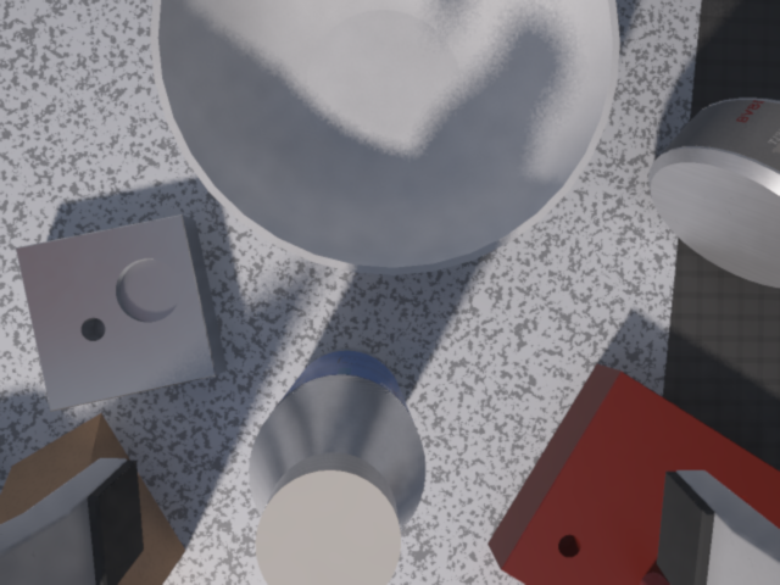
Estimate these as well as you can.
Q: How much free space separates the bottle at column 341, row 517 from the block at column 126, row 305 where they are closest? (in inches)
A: 1.3
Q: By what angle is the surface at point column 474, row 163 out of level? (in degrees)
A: 31
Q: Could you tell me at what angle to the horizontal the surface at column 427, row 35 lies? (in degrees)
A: 0
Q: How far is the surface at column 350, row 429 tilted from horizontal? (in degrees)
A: 67
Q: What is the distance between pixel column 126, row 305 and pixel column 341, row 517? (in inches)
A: 6.9
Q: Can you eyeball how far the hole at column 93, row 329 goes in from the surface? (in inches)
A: 0.4
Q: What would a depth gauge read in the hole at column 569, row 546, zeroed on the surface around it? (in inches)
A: 0.4
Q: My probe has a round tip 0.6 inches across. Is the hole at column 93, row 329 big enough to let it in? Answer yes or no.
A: No.
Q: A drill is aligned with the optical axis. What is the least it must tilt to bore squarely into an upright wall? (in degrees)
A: 87
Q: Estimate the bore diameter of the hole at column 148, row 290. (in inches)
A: 1.1
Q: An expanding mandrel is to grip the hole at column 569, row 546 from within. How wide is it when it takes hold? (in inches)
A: 0.4
